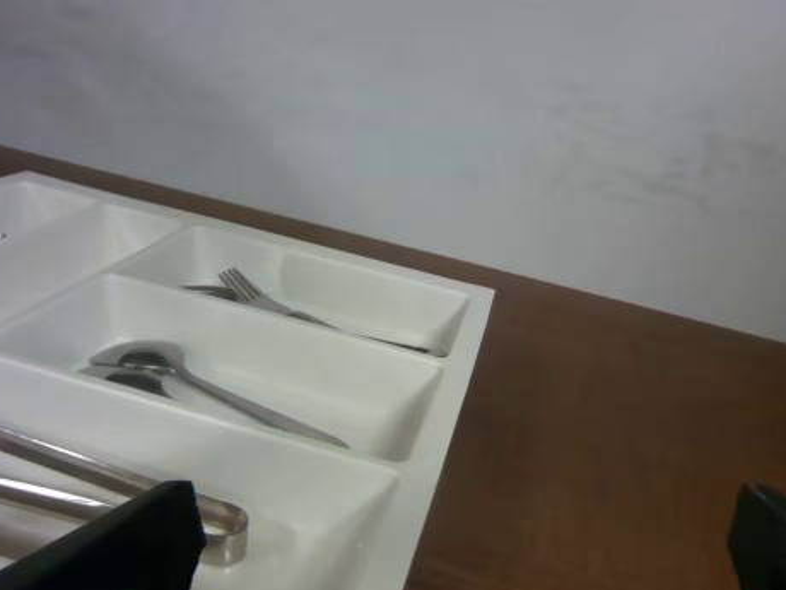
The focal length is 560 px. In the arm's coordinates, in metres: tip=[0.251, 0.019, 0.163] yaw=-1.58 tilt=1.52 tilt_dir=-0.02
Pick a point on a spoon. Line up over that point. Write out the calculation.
Spoon: at (154, 356)
Where the gripper would land: below the image
Offset right in the image ≈ -0.177 m
Offset up in the image ≈ 0.240 m
Image right, in the arm's axes = (cos(yaw), sin(yaw)) = (cos(-1.58), sin(-1.58)) = (-0.009, -1.000)
Image up, in the arm's axes = (-sin(yaw), cos(yaw)) = (1.000, -0.009)
Move = offset right · image right + offset up · image up = -0.177 · (-0.009, -1.000) + 0.240 · (1.000, -0.009) = (0.242, 0.175) m
Target = tip + move = (0.251, 0.019) + (0.242, 0.175) = (0.493, 0.194) m
Length of the move = √(0.242² + 0.175²) = 0.299 m
Already lined up (within 0.02 m)? 0.299 ≥ 0.02, so no
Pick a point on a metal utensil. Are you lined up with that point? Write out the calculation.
Metal utensil: at (243, 288)
Where the gripper would land: below the image
Offset right in the image ≈ -0.158 m
Offset up in the image ≈ 0.354 m
Image right, in the arm's axes = (cos(yaw), sin(yaw)) = (cos(-1.58), sin(-1.58)) = (-0.009, -1.000)
Image up, in the arm's axes = (-sin(yaw), cos(yaw)) = (1.000, -0.009)
Move = offset right · image right + offset up · image up = -0.158 · (-0.009, -1.000) + 0.354 · (1.000, -0.009) = (0.355, 0.155) m
Target = tip + move = (0.251, 0.019) + (0.355, 0.155) = (0.606, 0.174) m
Length of the move = √(0.355² + 0.155²) = 0.387 m
Lined up (within 0.02 m)? 0.387 ≥ 0.02, so no
